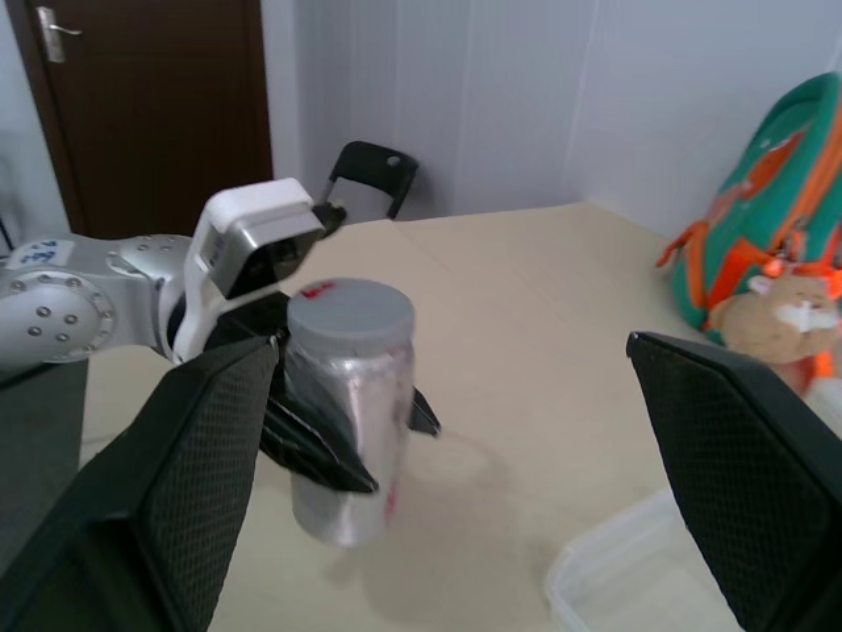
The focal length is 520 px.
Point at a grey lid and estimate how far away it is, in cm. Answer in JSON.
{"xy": [337, 316], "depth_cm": 18.0}
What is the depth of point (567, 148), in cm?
84.6
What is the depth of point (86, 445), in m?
0.318
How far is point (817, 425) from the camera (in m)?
0.063
